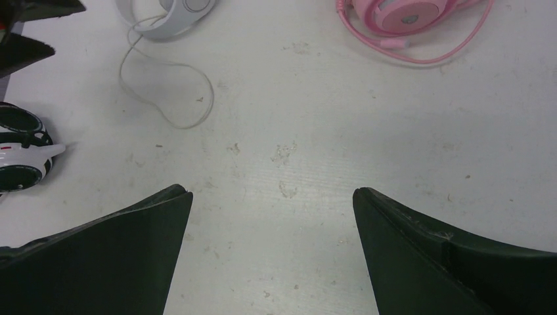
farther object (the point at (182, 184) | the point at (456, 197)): The point at (182, 184).
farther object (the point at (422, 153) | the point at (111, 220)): The point at (422, 153).
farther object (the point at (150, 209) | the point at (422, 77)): The point at (422, 77).
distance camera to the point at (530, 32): 30.2cm.
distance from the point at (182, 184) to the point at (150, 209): 30.4cm.
